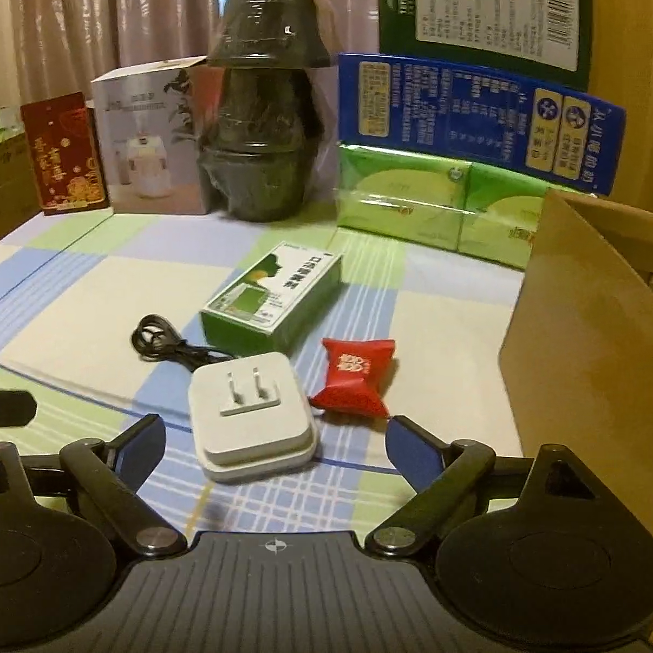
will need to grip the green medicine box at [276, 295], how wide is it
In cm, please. about 6.2cm
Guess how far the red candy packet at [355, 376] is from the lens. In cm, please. about 22.0cm
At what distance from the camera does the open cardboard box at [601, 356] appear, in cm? about 12.4cm
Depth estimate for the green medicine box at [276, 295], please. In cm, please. about 27.2cm
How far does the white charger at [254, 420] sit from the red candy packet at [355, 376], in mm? about 63mm
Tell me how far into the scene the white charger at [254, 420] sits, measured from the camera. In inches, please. about 7.7in
